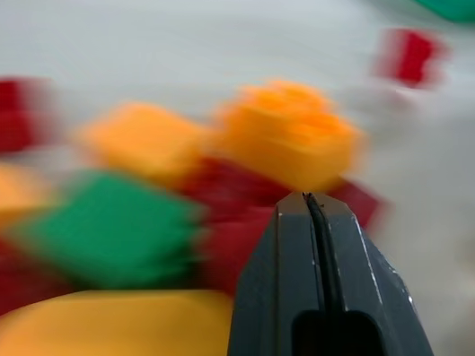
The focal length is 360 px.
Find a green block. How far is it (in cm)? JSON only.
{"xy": [122, 234], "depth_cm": 11.0}
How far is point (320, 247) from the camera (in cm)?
7.0
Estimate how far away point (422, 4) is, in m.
0.405
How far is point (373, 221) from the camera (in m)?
0.152
